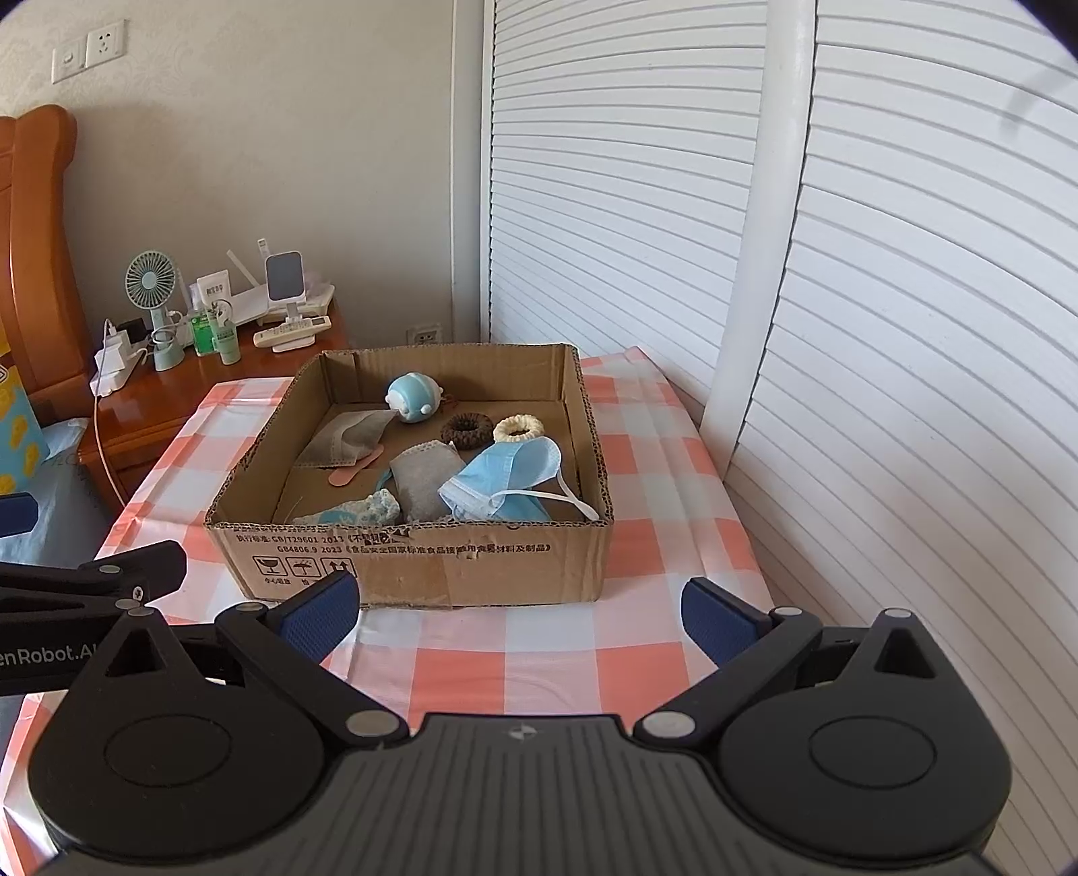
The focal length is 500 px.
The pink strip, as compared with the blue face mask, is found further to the left in the image.
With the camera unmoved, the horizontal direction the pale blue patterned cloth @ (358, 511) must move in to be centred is right.
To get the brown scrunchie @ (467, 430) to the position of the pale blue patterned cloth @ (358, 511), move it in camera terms 6.5 cm to the left, 6.4 cm down and 11.9 cm back.
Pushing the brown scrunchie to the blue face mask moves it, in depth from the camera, closer
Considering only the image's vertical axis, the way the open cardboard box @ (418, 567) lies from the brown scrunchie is down.
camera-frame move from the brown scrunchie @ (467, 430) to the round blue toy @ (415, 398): 4.6 cm to the left, 2.8 cm up and 1.4 cm back
